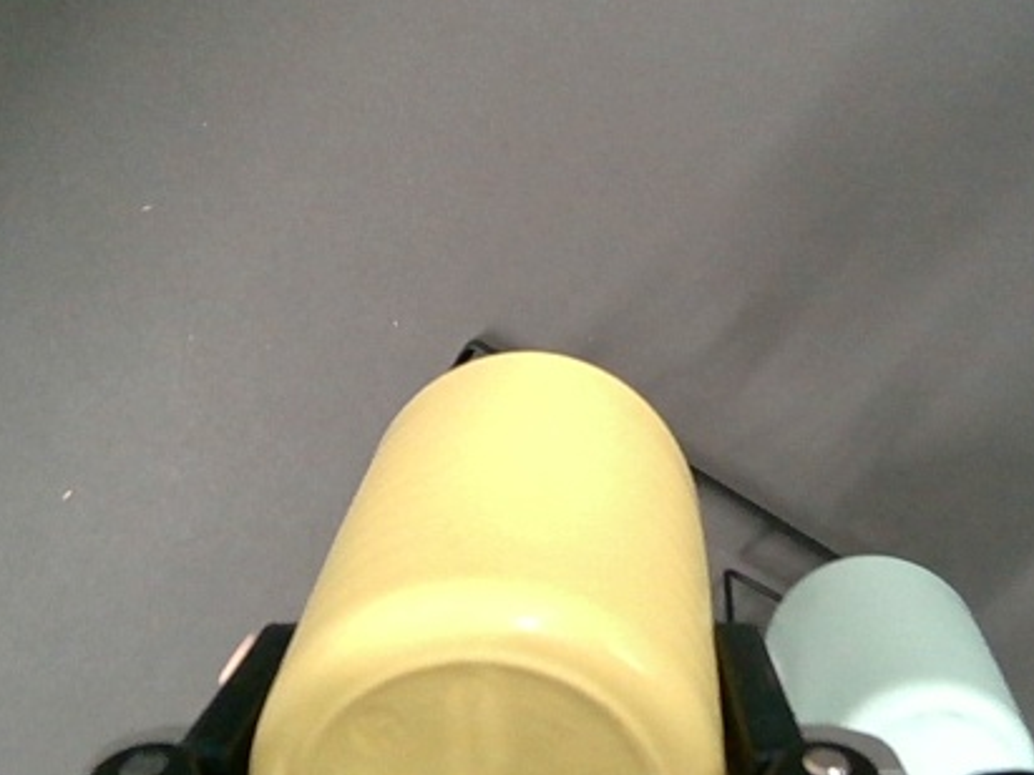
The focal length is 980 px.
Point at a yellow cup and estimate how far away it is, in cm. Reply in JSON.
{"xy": [489, 743], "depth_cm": 11.2}
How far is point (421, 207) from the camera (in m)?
0.391
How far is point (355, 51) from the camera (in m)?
0.381
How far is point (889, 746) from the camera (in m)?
0.256
